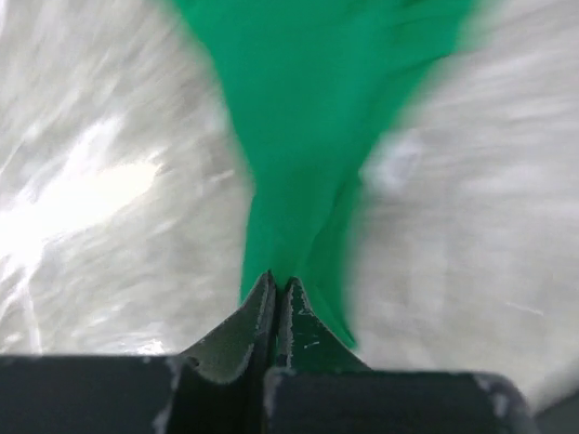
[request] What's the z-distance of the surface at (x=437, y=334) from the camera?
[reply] 30 centimeters.
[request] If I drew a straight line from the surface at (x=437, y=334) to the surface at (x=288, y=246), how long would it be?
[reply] 13 centimeters.
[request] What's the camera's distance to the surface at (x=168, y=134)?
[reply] 26 centimeters.
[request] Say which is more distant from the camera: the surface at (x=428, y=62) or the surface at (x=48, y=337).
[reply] The surface at (x=428, y=62).
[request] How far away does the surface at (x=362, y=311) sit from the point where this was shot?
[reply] 29 centimeters.
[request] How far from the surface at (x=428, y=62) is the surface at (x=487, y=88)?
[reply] 5 centimeters.
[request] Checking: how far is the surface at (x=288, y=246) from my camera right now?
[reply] 28 centimeters.
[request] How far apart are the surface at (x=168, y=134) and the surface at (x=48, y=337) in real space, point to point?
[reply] 14 centimeters.
